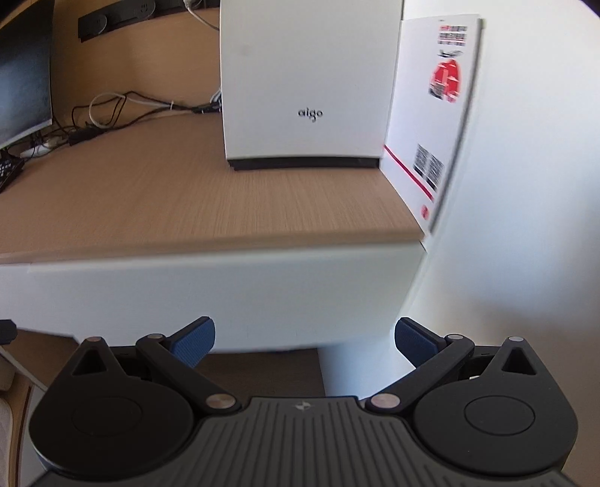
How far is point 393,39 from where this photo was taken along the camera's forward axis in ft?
0.837

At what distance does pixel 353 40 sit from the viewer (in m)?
0.260

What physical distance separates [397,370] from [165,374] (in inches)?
14.22

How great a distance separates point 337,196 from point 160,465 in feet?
0.992

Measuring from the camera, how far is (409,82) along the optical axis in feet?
0.846

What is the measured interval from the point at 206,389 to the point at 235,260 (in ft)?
0.665

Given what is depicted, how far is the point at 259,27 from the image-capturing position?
24.8cm

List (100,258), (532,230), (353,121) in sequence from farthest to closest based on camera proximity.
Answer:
(353,121), (100,258), (532,230)

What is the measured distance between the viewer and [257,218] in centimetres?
27.3

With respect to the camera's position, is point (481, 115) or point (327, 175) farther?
point (327, 175)

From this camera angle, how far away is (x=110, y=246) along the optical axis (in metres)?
0.237

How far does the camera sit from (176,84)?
61.3cm

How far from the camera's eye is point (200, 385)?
0.198 feet

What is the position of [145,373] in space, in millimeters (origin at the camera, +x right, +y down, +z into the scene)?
(-52, 42, 76)

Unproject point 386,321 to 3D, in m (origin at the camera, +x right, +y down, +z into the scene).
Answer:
(0.114, 0.098, 0.351)

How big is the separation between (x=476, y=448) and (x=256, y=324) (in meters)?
0.304

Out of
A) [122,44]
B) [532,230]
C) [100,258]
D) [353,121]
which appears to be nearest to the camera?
[532,230]

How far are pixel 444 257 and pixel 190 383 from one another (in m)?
0.251

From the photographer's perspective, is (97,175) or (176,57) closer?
(97,175)

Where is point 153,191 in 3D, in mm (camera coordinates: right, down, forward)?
(-189, -73, 316)

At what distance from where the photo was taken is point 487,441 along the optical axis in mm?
35

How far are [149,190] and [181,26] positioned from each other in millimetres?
561

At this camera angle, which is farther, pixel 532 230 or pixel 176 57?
pixel 176 57
